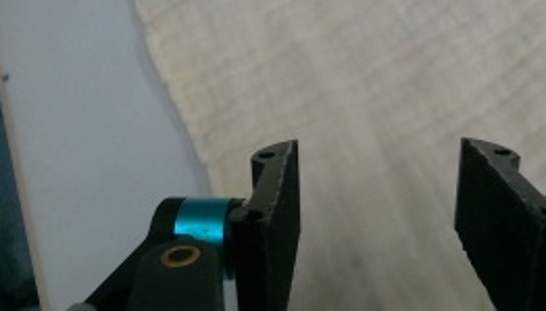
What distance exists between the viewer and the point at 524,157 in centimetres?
11.9

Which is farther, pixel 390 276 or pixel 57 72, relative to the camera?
pixel 57 72

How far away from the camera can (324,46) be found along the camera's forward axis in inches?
5.97

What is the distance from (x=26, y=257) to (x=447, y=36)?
0.933ft

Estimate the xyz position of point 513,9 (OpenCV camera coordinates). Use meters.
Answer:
(0.082, -0.050, 0.146)

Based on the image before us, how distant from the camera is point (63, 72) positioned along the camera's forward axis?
16.7 cm

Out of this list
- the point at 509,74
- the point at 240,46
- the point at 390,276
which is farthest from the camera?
the point at 240,46

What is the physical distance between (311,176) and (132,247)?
2.06 inches

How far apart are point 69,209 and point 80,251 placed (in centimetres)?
1.4

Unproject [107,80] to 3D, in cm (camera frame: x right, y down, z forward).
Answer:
(-5.5, -2.5, 16.2)

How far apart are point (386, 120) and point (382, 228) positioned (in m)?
0.034

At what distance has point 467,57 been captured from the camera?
13.9cm

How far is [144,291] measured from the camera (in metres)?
0.064

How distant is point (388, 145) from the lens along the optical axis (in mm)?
129

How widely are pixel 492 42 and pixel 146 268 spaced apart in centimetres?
12.7

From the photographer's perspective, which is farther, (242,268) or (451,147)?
(451,147)

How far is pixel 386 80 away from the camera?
140 millimetres

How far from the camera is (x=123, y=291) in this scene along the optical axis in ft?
0.236

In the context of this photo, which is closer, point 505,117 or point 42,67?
point 505,117

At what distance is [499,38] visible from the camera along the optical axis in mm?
141

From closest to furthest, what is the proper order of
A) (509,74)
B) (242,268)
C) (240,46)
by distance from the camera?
(242,268) → (509,74) → (240,46)

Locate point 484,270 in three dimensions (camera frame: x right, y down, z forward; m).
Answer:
(0.040, 0.022, 0.080)
